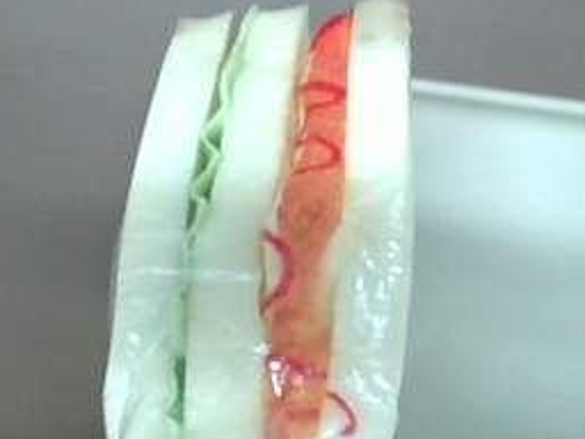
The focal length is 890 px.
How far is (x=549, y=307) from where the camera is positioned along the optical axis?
0.924 feet

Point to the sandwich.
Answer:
(266, 362)

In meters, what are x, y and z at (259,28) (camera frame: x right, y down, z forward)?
(-0.006, -0.035, 0.167)

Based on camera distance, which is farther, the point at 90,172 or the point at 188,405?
the point at 90,172

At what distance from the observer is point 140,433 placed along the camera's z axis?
0.13m

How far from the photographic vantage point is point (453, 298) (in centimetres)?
28.3

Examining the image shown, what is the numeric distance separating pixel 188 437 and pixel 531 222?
17.8 cm

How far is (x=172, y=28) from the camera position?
276 mm

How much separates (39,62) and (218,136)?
0.477 ft

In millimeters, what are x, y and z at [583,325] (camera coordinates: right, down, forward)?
(94, 34, 282)

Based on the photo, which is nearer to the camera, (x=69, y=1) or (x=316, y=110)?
(x=316, y=110)

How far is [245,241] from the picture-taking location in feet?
0.47

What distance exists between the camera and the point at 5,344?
0.968 ft

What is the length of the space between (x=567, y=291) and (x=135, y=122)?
0.15 metres

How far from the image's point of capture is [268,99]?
156 mm

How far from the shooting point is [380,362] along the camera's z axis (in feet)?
0.43

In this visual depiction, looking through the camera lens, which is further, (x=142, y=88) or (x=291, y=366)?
(x=142, y=88)
